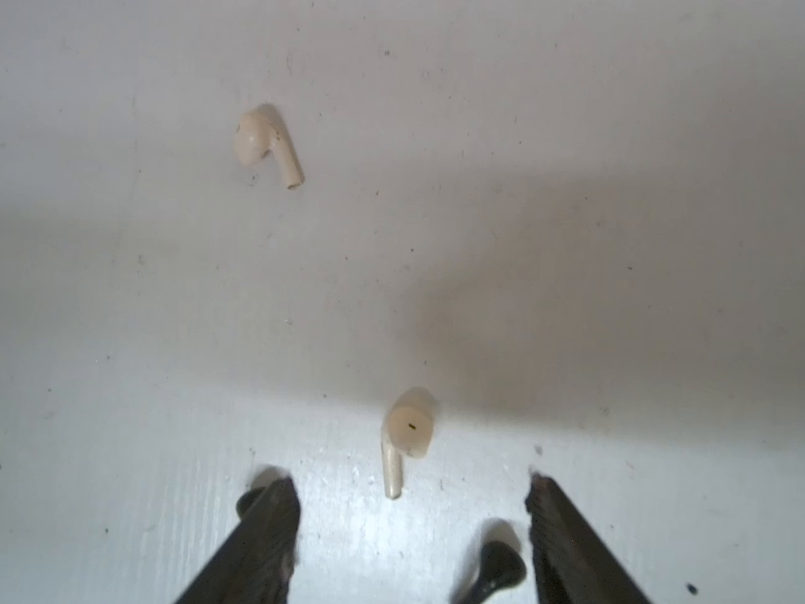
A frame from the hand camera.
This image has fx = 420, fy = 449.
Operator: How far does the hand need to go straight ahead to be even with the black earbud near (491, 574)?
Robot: 2 centimetres.
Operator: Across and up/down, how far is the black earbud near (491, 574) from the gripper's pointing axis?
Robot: 3 centimetres right, then 7 centimetres down.
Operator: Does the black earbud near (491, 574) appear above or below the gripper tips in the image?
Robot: Below.
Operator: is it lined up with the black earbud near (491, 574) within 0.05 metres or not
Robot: No.
